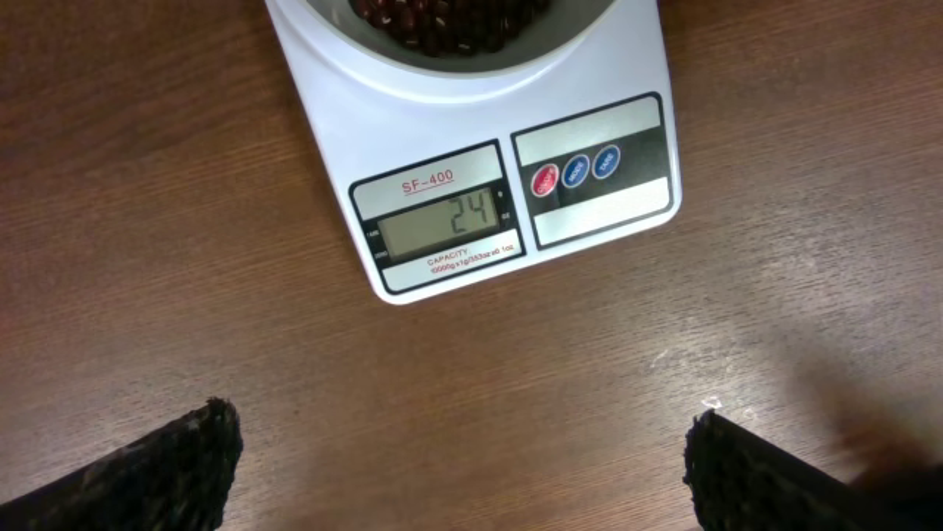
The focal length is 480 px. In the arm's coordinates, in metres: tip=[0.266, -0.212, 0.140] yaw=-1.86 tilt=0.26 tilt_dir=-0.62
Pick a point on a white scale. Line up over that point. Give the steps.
White scale: at (489, 183)
Spot straight below the gripper: (446, 278)
Offset right in the image ≈ 0.019 m
Offset up in the image ≈ 0.044 m
Image right, in the arm's axes = (cos(yaw), sin(yaw)) = (cos(-1.86), sin(-1.86)) = (-0.285, -0.958)
Image up, in the arm's axes = (-sin(yaw), cos(yaw)) = (0.958, -0.285)
Move = offset right × image right + offset up × image up = 0.019 × (-0.285, -0.958) + 0.044 × (0.958, -0.285) = (0.037, -0.031) m
New position = tip + move = (0.266, -0.212) + (0.037, -0.031) = (0.303, -0.243) m
Distance to move = √(0.037² + (-0.031)²) = 0.048 m
Already lined up (within 0.02 m)? 0.048 ≥ 0.02, so no
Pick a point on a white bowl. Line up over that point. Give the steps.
White bowl: at (430, 80)
Spot straight below the gripper: (446, 278)
Offset right in the image ≈ -0.006 m
Offset up in the image ≈ 0.085 m
Image right, in the arm's axes = (cos(yaw), sin(yaw)) = (cos(-1.86), sin(-1.86)) = (-0.285, -0.958)
Image up, in the arm's axes = (-sin(yaw), cos(yaw)) = (0.958, -0.285)
Move = offset right × image right + offset up × image up = -0.006 × (-0.285, -0.958) + 0.085 × (0.958, -0.285) = (0.083, -0.018) m
New position = tip + move = (0.266, -0.212) + (0.083, -0.018) = (0.349, -0.230) m
Distance to move = √(0.083² + (-0.018)²) = 0.085 m
Already lined up (within 0.02 m)? 0.085 ≥ 0.02, so no
